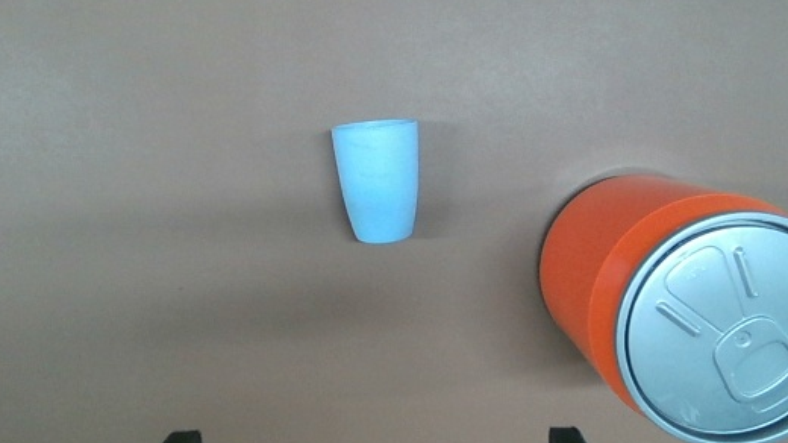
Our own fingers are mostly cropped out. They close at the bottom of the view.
Query: With 6 in more along my pointing direction, would I still be short of the light blue cup?
Result: yes
Query: With 6 in more along my pointing direction, would I still be short of the orange can?
Result: yes
Query: Quick one: lateral offset from the jaws to the light blue cup? Tell me briefly.
Result: About 0.8 in left, I think.
Query: Quick one: lateral offset from the jaws to the orange can? Tell me briefly.
Result: 8.1 in right or so.
